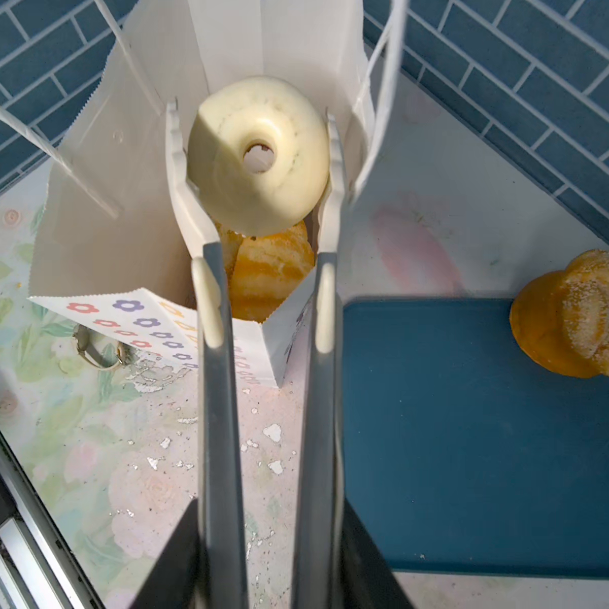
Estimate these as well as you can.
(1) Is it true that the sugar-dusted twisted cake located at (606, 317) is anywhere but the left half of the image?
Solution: yes
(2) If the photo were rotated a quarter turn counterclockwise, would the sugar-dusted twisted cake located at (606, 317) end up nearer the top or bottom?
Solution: top
